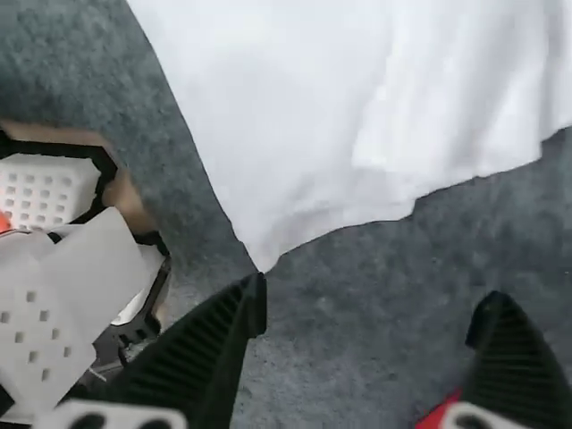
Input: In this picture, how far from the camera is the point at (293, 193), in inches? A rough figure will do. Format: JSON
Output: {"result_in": 7}
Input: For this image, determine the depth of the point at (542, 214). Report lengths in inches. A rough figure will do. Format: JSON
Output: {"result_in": 6}
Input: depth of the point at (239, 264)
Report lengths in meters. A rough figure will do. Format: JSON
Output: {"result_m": 0.21}
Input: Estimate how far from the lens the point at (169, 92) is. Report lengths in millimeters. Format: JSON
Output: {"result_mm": 177}
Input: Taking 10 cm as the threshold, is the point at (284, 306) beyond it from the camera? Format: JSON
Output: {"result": true}
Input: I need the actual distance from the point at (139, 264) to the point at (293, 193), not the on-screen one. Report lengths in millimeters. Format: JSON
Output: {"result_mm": 89}
